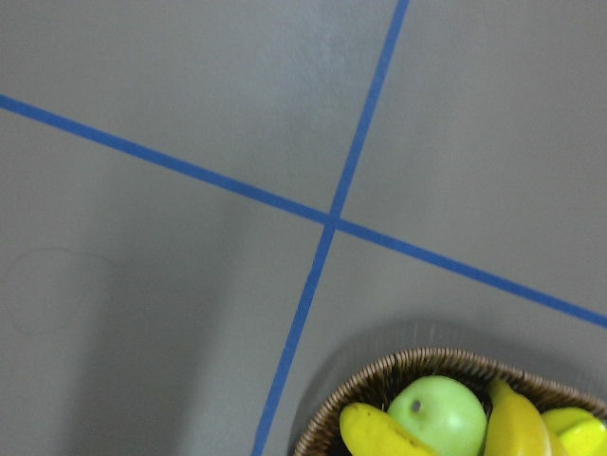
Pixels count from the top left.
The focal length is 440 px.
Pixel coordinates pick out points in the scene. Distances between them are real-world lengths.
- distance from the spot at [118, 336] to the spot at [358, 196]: 8.9 inches
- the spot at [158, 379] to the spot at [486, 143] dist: 13.5 inches
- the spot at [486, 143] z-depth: 15.6 inches
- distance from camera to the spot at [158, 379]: 13.6 inches
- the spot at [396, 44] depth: 15.4 inches
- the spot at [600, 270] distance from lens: 15.7 inches
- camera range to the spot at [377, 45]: 15.4 inches
